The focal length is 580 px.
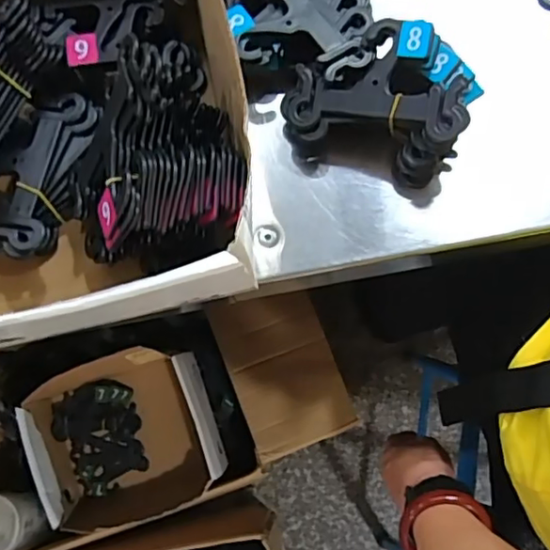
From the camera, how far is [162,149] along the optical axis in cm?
34.1

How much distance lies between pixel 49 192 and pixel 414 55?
0.233m

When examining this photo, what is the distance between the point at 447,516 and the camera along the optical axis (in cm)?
40.4

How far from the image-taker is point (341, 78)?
373 mm

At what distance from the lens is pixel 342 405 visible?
0.828 meters

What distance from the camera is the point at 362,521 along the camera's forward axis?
0.975 meters

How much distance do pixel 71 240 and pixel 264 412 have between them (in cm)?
49.8

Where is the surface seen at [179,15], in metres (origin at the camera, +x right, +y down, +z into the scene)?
(-0.058, -0.160, 0.389)

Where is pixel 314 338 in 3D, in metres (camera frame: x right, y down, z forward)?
(0.063, 0.100, 0.848)

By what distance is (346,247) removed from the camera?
36.9 centimetres

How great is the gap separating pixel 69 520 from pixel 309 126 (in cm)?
65.8

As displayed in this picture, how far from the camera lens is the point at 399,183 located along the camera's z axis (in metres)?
0.375

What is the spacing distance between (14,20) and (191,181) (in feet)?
0.492

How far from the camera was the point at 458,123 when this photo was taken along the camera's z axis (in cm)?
34.2

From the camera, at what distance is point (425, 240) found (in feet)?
1.199

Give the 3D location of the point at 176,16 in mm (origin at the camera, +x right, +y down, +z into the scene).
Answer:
(-59, -160, 389)
